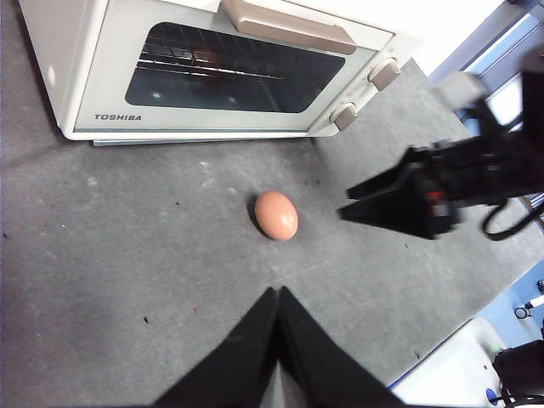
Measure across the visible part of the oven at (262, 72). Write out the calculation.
Actual size ≈ 37.1 cm
Edge pixels: (41, 72), (399, 72)
Size in the image = 399 − 41 = 358 px
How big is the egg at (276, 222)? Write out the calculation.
Actual size ≈ 5.5 cm
Edge pixels: (276, 191), (276, 240)
Size in the image = 240 − 191 = 49 px
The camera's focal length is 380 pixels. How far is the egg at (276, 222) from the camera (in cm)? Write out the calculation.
Depth = focal length × actual size / size in the image = 380 × 5.5 / 49 = 42.7 cm
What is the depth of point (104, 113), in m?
0.33
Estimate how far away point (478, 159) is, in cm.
34.0
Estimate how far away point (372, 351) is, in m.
0.43
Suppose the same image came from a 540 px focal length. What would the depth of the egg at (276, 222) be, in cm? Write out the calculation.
Depth = focal length × actual size / size in the image = 540 × 5.5 / 49 = 60.6 cm
